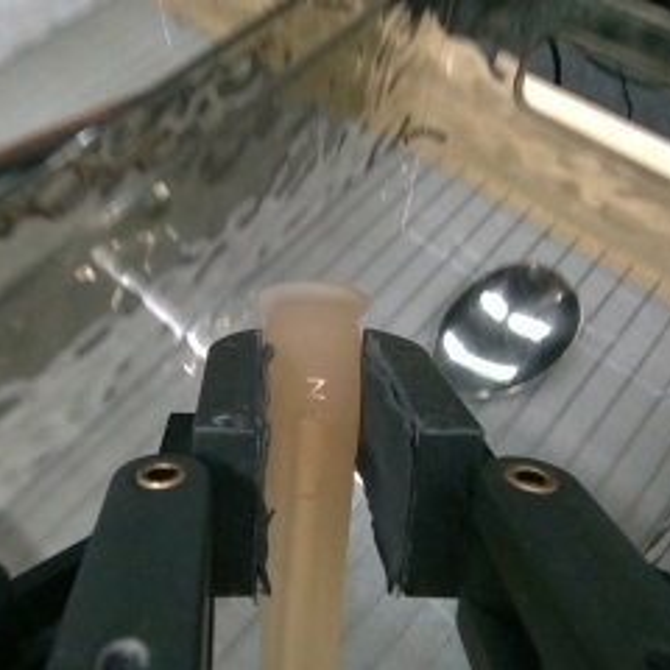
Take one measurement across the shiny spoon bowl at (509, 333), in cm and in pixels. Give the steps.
Real span ≈ 3.3 cm
Opposite edges: (470, 285), (540, 369)
Apparent span = √((540 - 470)² + (369 - 285)²) = 109 px
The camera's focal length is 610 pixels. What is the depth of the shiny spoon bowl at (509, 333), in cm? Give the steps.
Depth = focal length · real span / apparent span = 610 · 3.3 / 109 = 18.5 cm
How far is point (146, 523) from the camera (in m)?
0.060
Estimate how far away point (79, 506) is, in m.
0.187
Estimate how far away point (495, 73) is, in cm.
21.3
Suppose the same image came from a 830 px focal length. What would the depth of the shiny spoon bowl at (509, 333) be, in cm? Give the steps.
Depth = focal length · real span / apparent span = 830 · 3.3 / 109 = 25.1 cm
